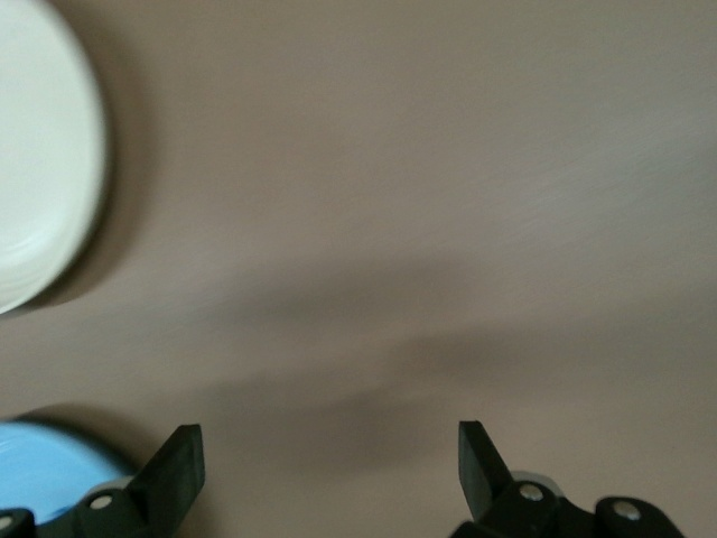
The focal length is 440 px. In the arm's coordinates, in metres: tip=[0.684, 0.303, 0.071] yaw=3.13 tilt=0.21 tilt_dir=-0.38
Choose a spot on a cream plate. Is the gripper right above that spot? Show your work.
Cream plate: at (53, 131)
Going straight down, the gripper lands at: (367, 374)
Error right in the picture ≈ -0.191 m
Error up in the picture ≈ 0.144 m
Picture right, in the arm's axes = (cos(yaw), sin(yaw)) = (cos(3.13), sin(3.13)) = (-1.000, 0.012)
Picture up, in the arm's axes = (-sin(yaw), cos(yaw)) = (-0.012, -1.000)
Move = error right * picture right + error up * picture up = -0.191 * (-1.000, 0.012) + 0.144 * (-0.012, -1.000) = (0.189, -0.146) m
New position = tip + move = (0.684, 0.303) + (0.189, -0.146) = (0.873, 0.157) m
Length of the move = sqrt(0.189^2 + (-0.146)^2) = 0.239 m
Lined up (within 0.02 m)? 0.239 >= 0.02, so no
